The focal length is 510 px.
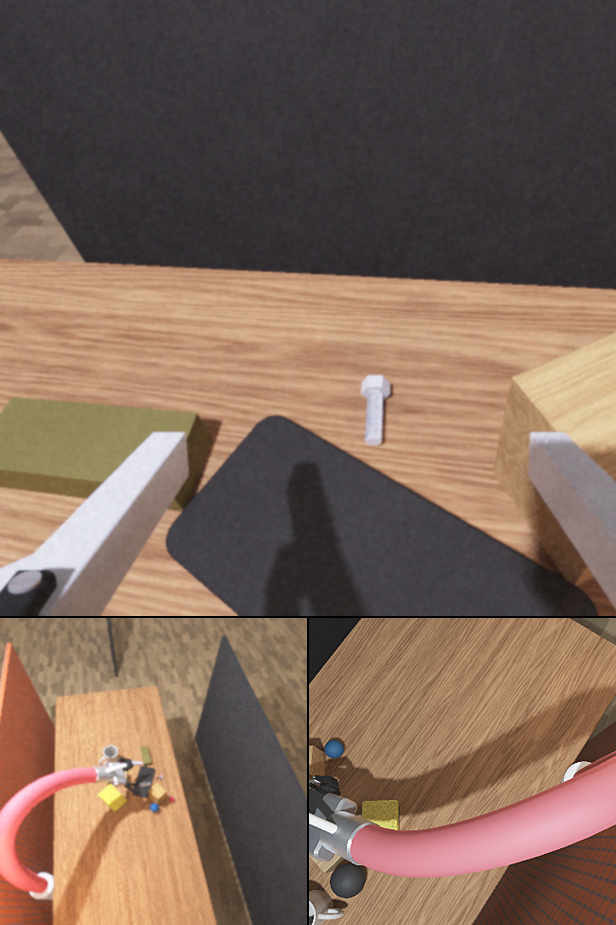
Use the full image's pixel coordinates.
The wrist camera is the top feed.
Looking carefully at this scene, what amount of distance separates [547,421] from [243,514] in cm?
13.3

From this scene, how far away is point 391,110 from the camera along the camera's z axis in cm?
58.9

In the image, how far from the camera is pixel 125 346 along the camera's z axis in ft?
1.04

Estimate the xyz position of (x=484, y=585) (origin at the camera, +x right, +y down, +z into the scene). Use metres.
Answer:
(0.066, 0.103, 0.187)

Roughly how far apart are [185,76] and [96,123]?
0.544 feet

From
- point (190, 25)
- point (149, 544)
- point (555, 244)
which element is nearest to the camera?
point (149, 544)

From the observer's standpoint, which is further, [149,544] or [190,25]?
[190,25]

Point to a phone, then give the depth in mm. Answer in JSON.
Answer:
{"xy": [346, 542], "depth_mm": 206}

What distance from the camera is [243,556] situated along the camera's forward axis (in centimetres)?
21.0

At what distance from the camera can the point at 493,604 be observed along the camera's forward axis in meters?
0.18

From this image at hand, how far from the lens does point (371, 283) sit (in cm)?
31.7

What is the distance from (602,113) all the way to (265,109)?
0.38m

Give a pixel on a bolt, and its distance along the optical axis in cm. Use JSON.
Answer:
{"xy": [375, 400], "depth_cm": 24.8}

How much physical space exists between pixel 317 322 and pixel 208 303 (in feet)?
0.25

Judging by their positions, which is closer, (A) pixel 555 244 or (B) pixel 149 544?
(B) pixel 149 544

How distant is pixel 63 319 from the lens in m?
0.34

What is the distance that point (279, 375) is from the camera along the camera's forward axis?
0.28 metres

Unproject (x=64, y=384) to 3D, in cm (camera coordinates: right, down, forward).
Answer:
(-14.0, 4.4, 30.3)

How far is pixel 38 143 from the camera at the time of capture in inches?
29.99
